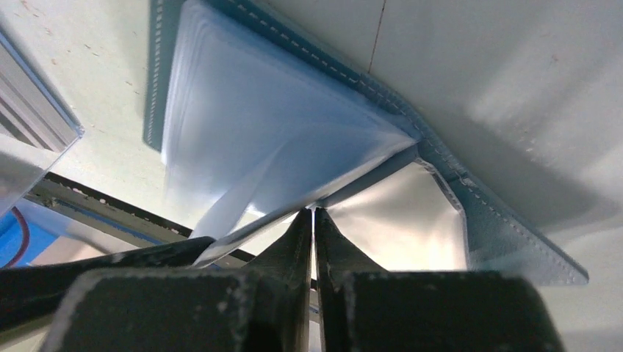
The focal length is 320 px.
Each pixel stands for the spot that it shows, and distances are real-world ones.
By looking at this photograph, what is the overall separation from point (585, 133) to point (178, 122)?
0.431ft

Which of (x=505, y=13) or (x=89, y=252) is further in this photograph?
(x=89, y=252)

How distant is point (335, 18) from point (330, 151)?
0.039 m

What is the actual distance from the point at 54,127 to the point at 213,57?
13.6 centimetres

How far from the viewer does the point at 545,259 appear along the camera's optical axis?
0.333ft

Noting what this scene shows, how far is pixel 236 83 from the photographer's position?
97mm

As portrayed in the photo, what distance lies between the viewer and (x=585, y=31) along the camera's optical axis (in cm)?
6.3

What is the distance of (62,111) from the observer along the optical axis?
0.559 feet

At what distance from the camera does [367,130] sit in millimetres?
91

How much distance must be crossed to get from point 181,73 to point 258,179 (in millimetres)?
47

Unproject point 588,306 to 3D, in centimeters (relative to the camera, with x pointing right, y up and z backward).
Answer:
(12.6, -5.9, -14.4)

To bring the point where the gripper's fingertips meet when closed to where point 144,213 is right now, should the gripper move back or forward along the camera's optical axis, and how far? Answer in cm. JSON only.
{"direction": "forward", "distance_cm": 13.2}

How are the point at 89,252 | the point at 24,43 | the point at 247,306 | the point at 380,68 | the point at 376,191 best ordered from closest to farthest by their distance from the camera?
the point at 247,306 < the point at 380,68 < the point at 376,191 < the point at 24,43 < the point at 89,252

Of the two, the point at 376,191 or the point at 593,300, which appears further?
the point at 593,300

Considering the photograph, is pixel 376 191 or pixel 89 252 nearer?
pixel 376 191

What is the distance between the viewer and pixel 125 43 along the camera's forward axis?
0.369ft

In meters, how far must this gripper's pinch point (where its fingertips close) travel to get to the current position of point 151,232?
0.236

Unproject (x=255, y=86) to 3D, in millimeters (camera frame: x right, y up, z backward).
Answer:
(-18, 28, -95)

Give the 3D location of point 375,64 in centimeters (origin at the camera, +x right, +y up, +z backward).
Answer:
(1.6, 3.0, -8.5)

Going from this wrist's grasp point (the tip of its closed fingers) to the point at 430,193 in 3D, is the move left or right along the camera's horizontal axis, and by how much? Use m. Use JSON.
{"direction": "right", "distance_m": 0.038}

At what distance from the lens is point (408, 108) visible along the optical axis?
3.56 inches

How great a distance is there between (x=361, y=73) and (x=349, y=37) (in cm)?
1.1

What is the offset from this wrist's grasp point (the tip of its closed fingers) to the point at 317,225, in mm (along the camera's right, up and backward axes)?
(2, -1, 31)

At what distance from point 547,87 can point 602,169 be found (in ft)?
0.107

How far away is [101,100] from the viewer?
0.150m

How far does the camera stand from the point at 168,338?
0.030 m

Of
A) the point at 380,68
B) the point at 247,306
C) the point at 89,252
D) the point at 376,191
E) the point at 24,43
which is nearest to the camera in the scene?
the point at 247,306
